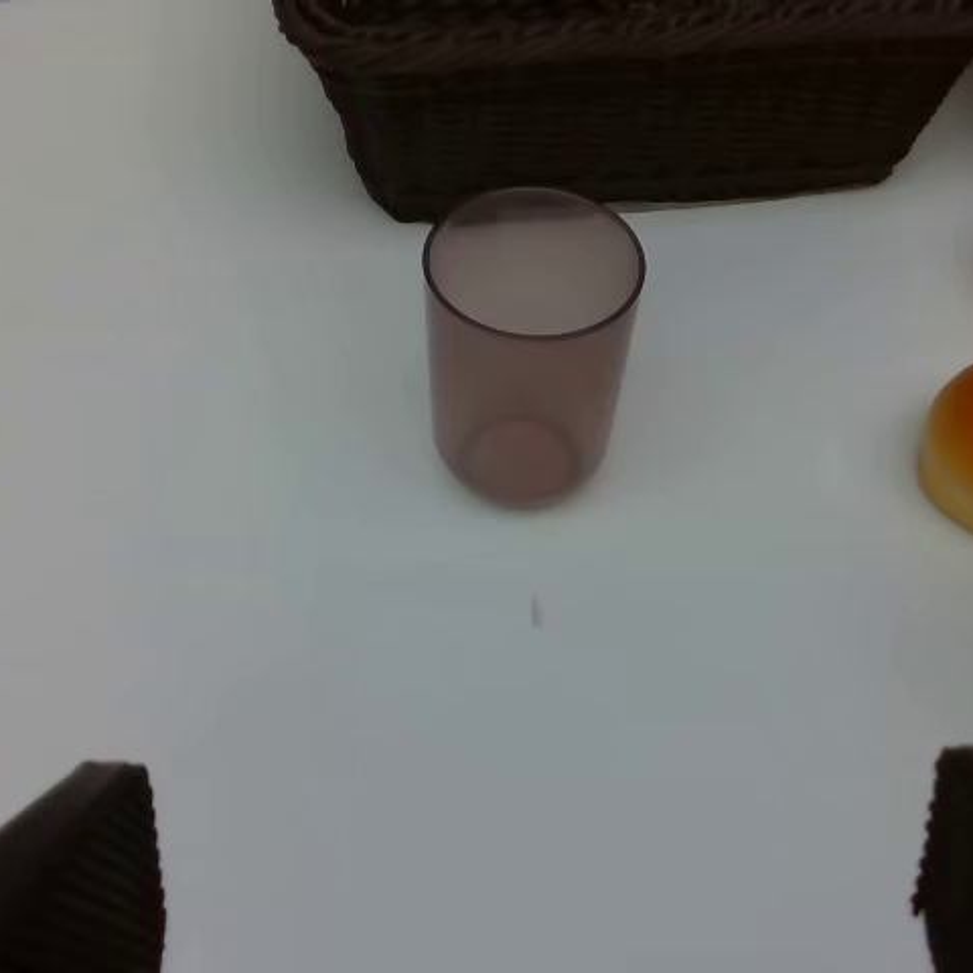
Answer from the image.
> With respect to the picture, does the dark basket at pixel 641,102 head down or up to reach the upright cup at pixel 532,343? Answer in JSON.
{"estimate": "down"}
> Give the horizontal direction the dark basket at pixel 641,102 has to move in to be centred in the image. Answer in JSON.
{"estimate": "left"}
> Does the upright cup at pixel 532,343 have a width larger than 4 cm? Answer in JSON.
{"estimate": true}
